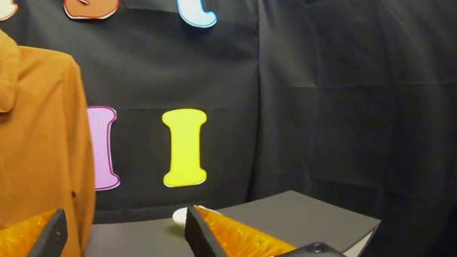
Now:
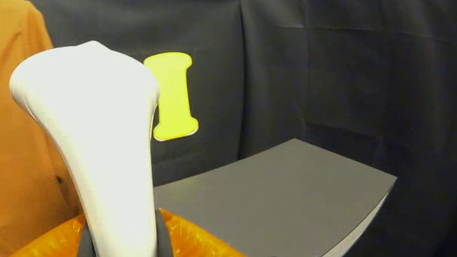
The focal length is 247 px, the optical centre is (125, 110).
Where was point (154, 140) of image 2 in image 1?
[163, 184]
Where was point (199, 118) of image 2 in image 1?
[207, 170]
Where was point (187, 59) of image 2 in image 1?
[202, 116]
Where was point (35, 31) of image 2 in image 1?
[73, 81]
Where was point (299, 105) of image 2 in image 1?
[305, 161]
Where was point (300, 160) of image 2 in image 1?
[288, 208]
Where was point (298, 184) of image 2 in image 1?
[280, 227]
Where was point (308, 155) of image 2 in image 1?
[298, 204]
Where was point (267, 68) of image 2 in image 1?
[278, 126]
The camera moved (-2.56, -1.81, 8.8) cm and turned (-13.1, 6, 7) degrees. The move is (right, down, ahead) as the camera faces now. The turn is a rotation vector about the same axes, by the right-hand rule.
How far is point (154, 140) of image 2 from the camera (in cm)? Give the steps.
Match in image 1: (163, 184)
Lens distortion: too large to triangulate
Depth ≈ 83.4 cm
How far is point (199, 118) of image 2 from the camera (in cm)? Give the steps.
Match in image 1: (207, 170)
Lens distortion: too large to triangulate
Depth ≈ 87.2 cm
